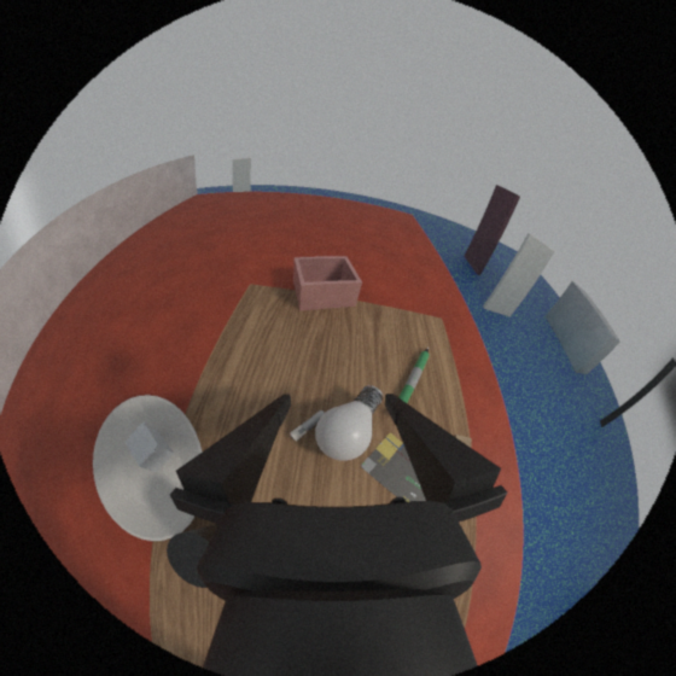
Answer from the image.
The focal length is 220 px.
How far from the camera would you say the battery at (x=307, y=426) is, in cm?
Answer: 21.9 cm.
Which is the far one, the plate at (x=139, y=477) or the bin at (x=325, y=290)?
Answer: The farther one is the bin.
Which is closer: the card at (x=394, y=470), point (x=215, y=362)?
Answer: The card at (x=394, y=470) is nearer.
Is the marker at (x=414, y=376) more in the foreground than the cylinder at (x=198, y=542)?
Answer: Nope
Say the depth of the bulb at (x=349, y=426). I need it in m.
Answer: 0.182 m or so.
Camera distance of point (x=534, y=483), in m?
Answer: 0.742 m or so.
